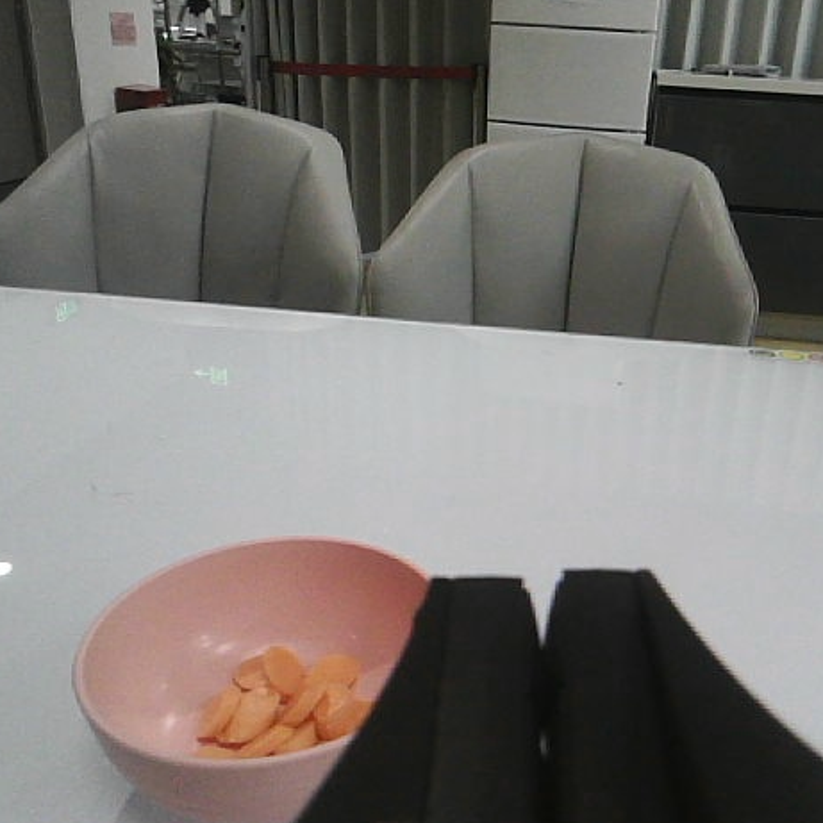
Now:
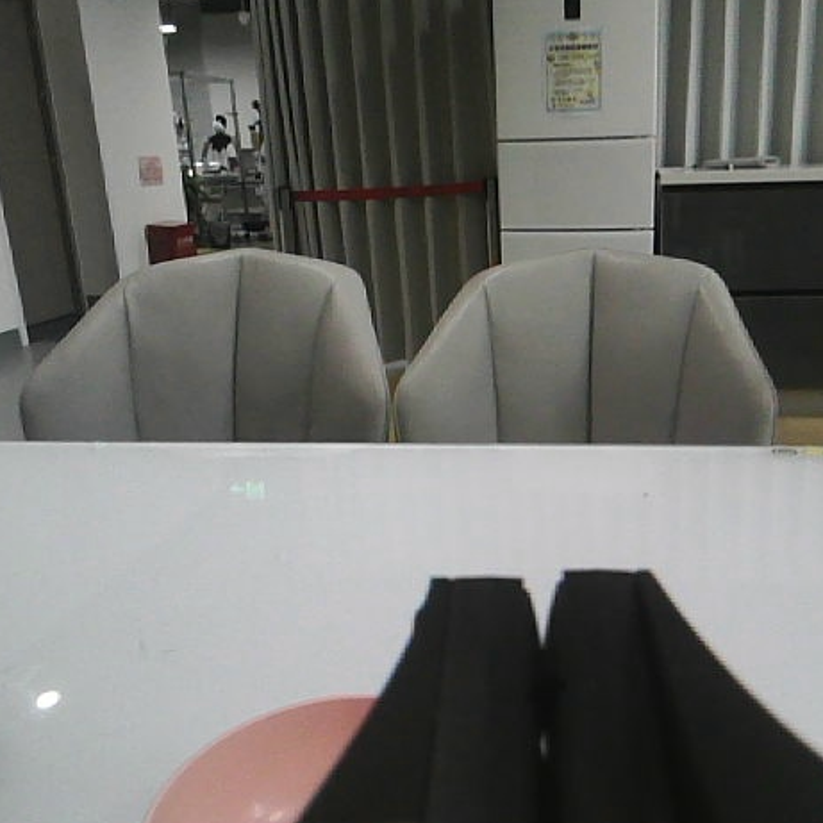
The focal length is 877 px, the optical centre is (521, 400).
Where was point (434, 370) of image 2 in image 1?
[411, 247]
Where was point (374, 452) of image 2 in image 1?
[346, 324]
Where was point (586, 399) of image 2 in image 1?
[565, 286]
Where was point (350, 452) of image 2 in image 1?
[320, 319]
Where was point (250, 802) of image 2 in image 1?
[197, 634]
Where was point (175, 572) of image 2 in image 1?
[132, 419]
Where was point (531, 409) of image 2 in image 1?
[508, 296]
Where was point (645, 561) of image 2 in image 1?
[615, 443]
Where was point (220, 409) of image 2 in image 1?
[186, 268]
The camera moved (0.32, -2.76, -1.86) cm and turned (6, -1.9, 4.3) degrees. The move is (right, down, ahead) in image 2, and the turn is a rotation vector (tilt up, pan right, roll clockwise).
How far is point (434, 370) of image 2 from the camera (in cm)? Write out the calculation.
In image 1: (411, 247)
Lens distortion: small
Corrected for the turn = (411, 247) rotated by (-6, 1.9, -4.3) degrees = (434, 348)
Shift in y = 348 - 370 = -22 px
Pixels from centre = 348 - 400 = -52 px
Depth = (focal length × move down - pixels from centre × move ahead) / shift = (877 × (-2.76) - (-52) × (-1.86)) / (-22) = (-2420.52 - 96.72) / (-22) = -2517.24 / (-22) = 114.4 cm
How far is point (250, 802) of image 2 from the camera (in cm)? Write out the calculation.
In image 1: (197, 634)
Lens distortion: small
Corrected for the turn = (197, 634) rotated by (-6, 1.9, -4.3) degrees = (241, 756)
Shift in y = 756 - 802 = -46 px
Pixels from centre = 756 - 400 = 356 px
Depth = (focal length × move down - pixels from centre × move ahead) / shift = (877 × (-2.76) - 356 × (-1.86)) / (-46) = (-2420.52 - (-662.16)) / (-46) = -1758.36 / (-46) = 38.2 cm
